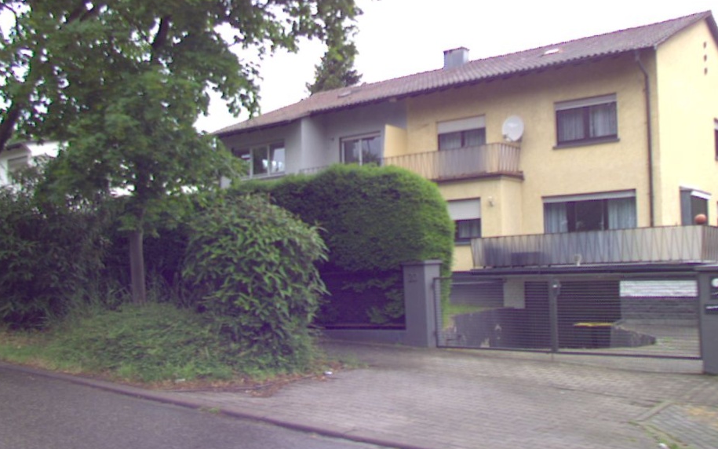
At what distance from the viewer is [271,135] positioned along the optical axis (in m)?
30.3

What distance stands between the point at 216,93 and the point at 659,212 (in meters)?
15.6

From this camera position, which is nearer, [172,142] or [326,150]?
[172,142]

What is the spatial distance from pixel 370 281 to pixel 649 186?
12860 mm

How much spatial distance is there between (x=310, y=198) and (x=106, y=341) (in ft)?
14.4

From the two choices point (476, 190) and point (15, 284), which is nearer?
point (15, 284)

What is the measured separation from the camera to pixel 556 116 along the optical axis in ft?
80.7

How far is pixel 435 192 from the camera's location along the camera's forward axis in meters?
12.5

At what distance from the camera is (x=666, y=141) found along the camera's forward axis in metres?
22.9

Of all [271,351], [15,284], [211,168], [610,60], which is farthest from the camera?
[610,60]

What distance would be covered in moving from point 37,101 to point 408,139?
700 inches

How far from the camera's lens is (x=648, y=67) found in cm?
2267

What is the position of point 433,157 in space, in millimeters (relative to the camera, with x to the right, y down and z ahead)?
(2439, -2111, 25430)

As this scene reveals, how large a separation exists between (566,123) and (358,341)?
1451cm

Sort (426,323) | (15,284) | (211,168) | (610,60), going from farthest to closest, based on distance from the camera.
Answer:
(610,60) > (15,284) > (426,323) > (211,168)

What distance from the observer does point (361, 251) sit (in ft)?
41.4

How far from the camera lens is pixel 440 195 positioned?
12662 millimetres

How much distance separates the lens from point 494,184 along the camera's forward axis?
79.0ft

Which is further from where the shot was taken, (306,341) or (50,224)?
(50,224)

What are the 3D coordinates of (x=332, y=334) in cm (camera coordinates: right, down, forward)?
(-44, 179, 1305)

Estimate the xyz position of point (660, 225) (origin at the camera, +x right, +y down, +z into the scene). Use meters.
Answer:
(8.57, 0.04, 22.34)

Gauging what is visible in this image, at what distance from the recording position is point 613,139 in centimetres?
2338

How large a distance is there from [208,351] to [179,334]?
518 mm
